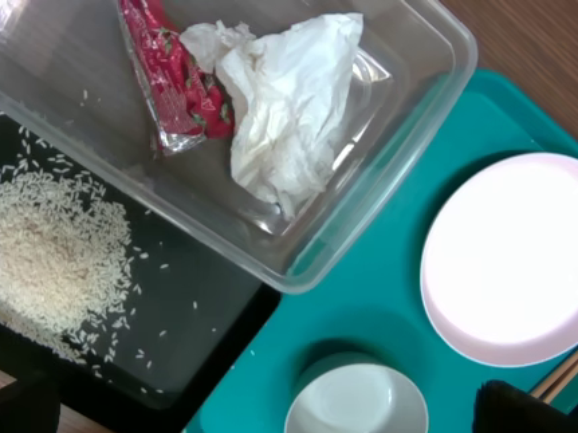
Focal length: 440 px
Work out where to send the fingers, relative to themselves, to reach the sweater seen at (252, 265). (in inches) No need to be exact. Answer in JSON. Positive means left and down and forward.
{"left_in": null, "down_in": null, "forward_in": null}

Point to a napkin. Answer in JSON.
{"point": [287, 101]}

